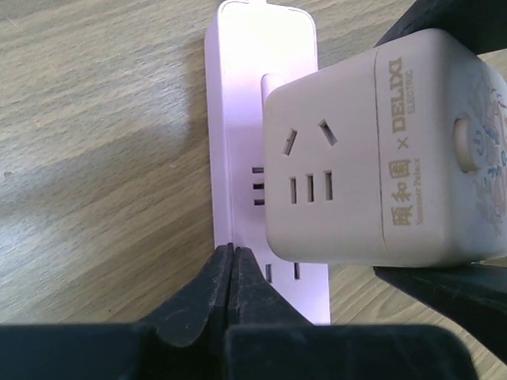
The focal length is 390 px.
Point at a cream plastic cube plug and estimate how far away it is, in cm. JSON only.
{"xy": [377, 156], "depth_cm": 9.8}
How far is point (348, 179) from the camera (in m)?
0.10
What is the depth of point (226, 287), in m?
0.10
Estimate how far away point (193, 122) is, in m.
0.17
